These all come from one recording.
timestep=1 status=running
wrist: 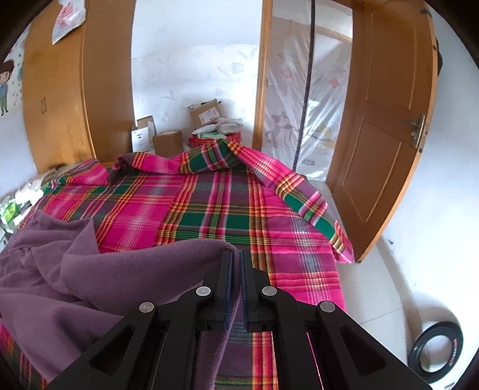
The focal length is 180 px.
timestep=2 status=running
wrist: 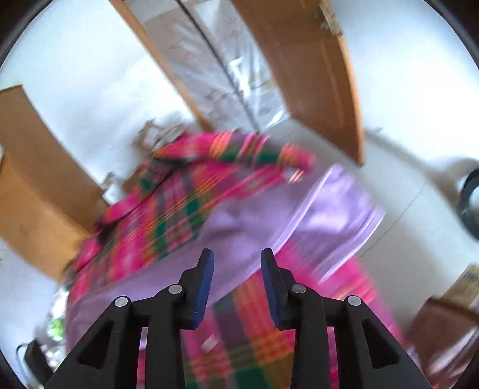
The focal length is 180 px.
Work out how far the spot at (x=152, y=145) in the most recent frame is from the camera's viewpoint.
108.0 cm.
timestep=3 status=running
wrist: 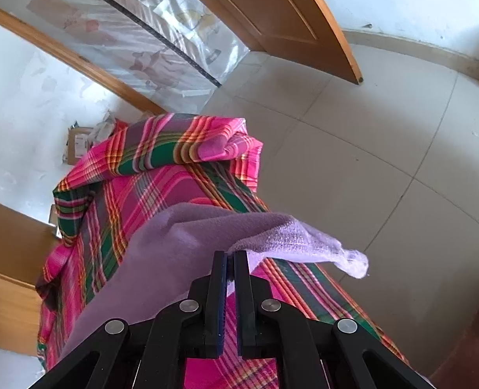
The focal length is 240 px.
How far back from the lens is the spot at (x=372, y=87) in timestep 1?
82.2 cm.
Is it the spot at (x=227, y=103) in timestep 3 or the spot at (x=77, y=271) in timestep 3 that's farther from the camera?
The spot at (x=227, y=103) in timestep 3.
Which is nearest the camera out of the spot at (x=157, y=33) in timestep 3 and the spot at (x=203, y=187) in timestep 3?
The spot at (x=203, y=187) in timestep 3.
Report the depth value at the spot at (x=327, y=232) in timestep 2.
17.1 cm.
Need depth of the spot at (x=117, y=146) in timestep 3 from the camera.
32.5 cm.
